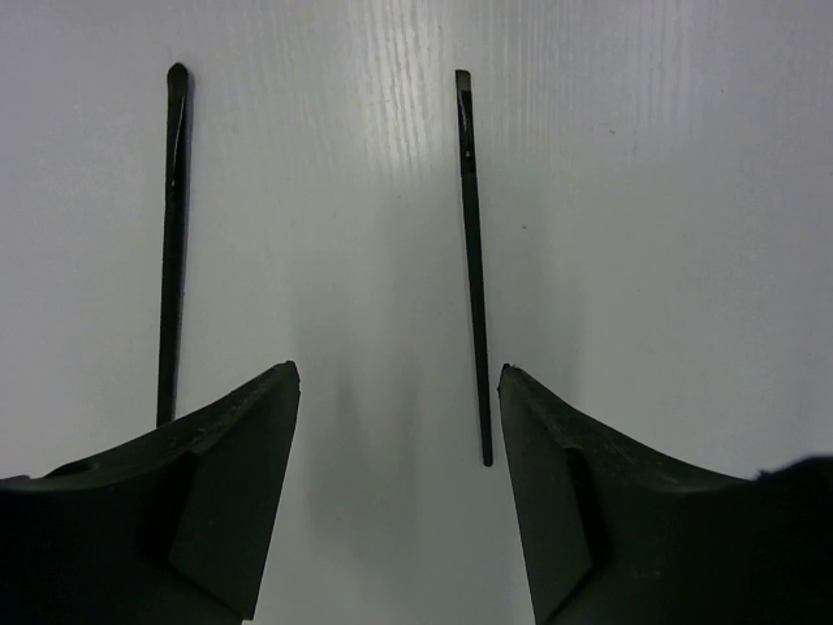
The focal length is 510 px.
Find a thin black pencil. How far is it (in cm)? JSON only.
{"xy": [464, 78], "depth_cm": 19.1}
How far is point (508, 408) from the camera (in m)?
0.141
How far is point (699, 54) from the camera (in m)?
0.188
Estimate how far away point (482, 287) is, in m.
0.211
